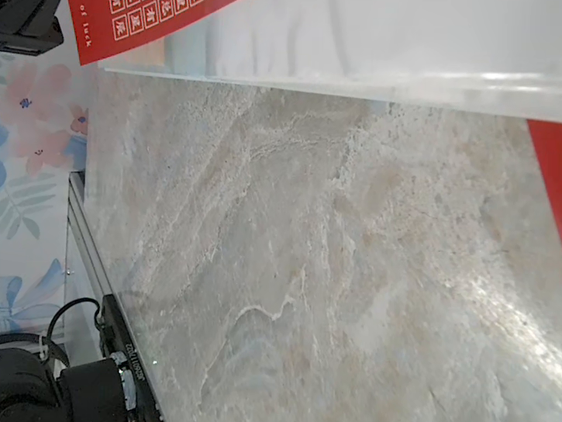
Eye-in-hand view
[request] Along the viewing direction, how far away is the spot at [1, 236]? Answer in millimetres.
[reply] Its depth is about 719 millimetres.
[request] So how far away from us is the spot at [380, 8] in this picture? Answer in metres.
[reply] Maybe 0.184 metres.
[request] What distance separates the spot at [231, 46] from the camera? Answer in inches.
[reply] Looks like 9.9 inches.
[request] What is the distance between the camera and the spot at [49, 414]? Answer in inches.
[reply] 18.2 inches, roughly.
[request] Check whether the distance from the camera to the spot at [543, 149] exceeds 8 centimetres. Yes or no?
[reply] yes
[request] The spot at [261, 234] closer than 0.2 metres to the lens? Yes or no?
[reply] no
